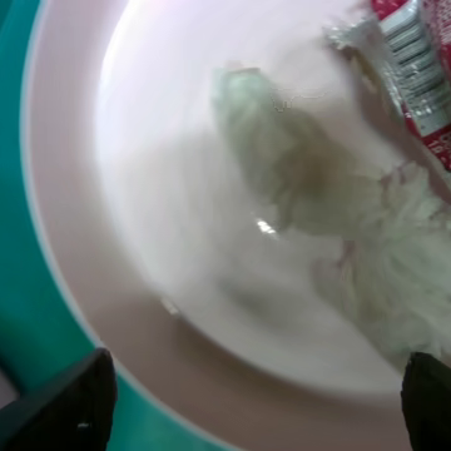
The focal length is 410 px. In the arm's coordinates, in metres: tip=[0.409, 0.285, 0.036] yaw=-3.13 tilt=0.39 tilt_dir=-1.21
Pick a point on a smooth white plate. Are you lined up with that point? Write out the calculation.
Smooth white plate: pixel (130, 173)
Spot straight below the gripper: (270, 333)
Offset right in the image ~ -0.044 m
Offset up in the image ~ 0.048 m
Image right, in the arm's axes = (cos(yaw), sin(yaw)) = (cos(-3.13), sin(-3.13)) = (-1.000, -0.012)
Image up, in the arm's axes = (-sin(yaw), cos(yaw)) = (0.012, -1.000)
Move = offset right * image right + offset up * image up = -0.044 * (-1.000, -0.012) + 0.048 * (0.012, -1.000) = (0.045, -0.047) m
New position = tip + move = (0.409, 0.285) + (0.045, -0.047) = (0.454, 0.238) m
Distance to move = sqrt(0.045**2 + (-0.047)**2) = 0.065 m
Lined up (within 0.02 m)? 0.065 >= 0.02, so no
